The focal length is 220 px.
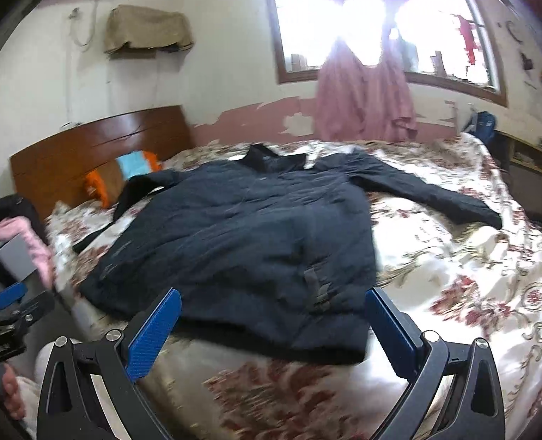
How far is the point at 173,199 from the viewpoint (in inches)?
20.69

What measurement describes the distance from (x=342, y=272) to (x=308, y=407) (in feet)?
0.543

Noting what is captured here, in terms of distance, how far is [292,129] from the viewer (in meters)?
1.448

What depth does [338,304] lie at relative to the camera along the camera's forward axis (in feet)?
0.706

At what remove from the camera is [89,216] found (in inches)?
27.99

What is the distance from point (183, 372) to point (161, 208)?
40.4cm

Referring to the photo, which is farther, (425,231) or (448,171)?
(448,171)

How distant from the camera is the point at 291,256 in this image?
0.269 metres

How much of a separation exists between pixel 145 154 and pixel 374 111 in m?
1.471

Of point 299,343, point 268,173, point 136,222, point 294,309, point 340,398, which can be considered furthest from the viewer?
point 268,173

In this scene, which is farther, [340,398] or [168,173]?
[168,173]

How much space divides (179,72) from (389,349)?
2.176m

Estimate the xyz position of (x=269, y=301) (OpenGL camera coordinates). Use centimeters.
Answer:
(-0.1, -8.5, -21.3)

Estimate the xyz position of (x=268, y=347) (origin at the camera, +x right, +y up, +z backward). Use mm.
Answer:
(-2, -132, -196)

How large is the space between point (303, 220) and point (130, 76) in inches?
68.06

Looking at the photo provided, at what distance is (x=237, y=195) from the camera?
56.5 cm

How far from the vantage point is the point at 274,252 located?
0.263 metres

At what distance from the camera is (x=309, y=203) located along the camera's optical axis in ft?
1.365

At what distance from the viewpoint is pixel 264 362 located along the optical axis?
18.7cm

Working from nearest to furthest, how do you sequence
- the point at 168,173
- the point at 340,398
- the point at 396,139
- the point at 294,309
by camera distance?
the point at 340,398, the point at 294,309, the point at 168,173, the point at 396,139

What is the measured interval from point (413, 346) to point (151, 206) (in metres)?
0.578

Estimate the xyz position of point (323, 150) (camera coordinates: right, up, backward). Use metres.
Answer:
(0.264, 0.347, -1.022)
